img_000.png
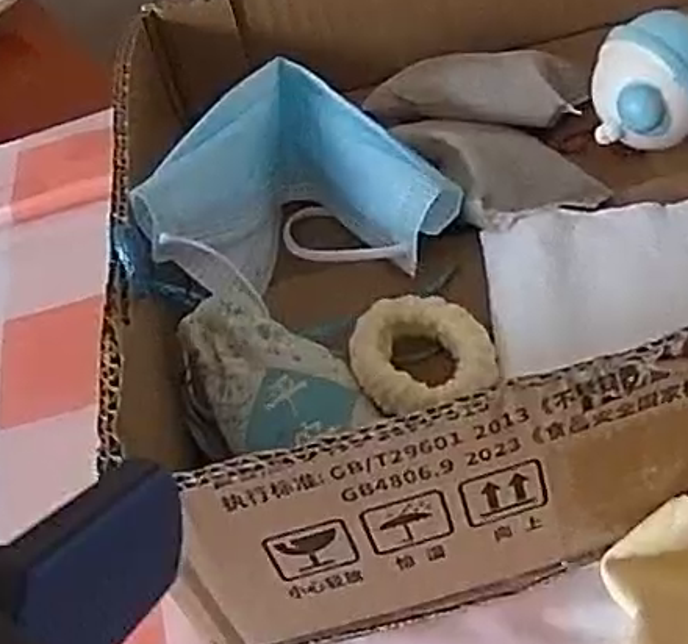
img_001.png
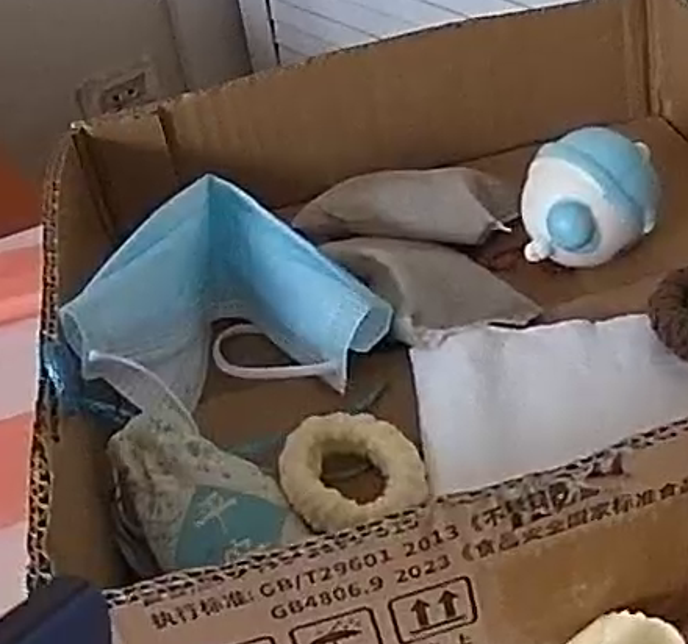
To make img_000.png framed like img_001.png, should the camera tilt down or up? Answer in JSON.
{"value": "up"}
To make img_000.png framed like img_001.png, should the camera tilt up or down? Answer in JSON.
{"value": "up"}
